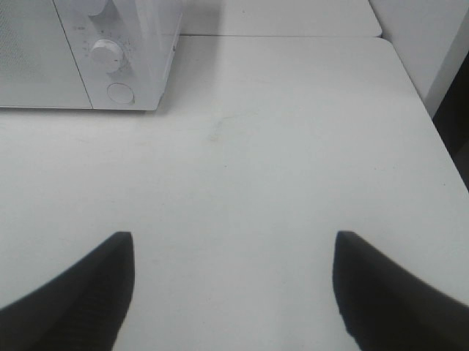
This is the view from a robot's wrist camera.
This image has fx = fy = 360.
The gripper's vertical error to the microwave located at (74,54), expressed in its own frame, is 1.3 in up.
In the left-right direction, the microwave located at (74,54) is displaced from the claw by 7.6 in left.
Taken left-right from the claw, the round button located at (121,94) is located 5.8 in left.
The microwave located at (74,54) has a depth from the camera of 18.3 in.
